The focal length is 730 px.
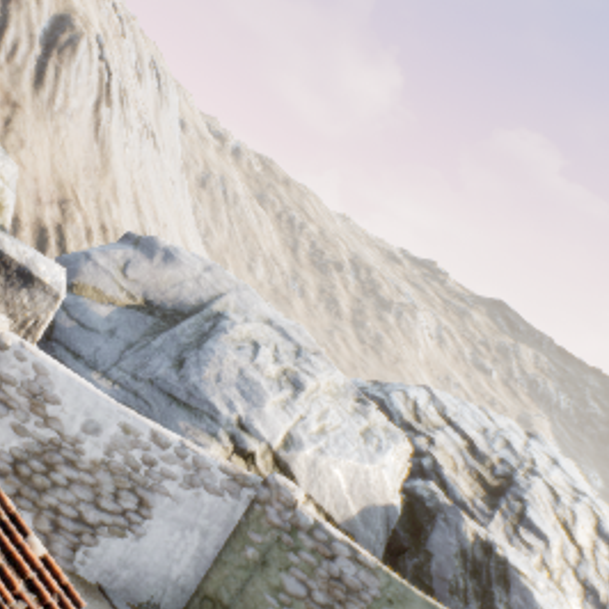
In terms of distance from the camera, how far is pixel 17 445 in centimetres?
1183

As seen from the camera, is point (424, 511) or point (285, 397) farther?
point (424, 511)

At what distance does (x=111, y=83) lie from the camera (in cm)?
4152

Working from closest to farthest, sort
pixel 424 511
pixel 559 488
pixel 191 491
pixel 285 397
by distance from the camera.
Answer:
pixel 191 491
pixel 285 397
pixel 424 511
pixel 559 488

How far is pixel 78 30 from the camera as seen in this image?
129 ft

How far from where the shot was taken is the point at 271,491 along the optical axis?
501 inches

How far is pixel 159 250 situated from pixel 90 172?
19.9m

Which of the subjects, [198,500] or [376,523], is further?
[376,523]

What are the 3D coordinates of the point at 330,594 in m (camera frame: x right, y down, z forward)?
(0.36, 4.93, 12.71)

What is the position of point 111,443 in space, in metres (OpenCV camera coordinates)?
(-3.35, 2.38, 12.19)

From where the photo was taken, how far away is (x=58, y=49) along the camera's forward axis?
37.7 metres

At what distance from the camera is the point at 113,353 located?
1474cm

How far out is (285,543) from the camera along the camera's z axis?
12.7 metres

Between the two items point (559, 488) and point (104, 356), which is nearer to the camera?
point (104, 356)

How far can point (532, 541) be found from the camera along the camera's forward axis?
20050 millimetres

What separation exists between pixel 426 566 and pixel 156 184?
38.5m

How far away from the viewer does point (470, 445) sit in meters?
23.2

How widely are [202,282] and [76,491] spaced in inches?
325

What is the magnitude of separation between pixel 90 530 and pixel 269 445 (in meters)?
3.77

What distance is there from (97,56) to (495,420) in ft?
95.4

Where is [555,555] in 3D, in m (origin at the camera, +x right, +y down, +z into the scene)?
(6.30, 6.51, 20.35)

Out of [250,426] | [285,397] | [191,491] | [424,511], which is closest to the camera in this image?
[191,491]

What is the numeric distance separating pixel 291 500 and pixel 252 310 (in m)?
7.97
